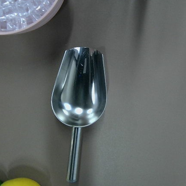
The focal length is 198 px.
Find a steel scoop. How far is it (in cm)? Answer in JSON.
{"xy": [79, 92], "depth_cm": 36.1}
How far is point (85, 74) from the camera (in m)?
0.363
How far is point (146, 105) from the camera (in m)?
0.387
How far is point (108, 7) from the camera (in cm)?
37.8
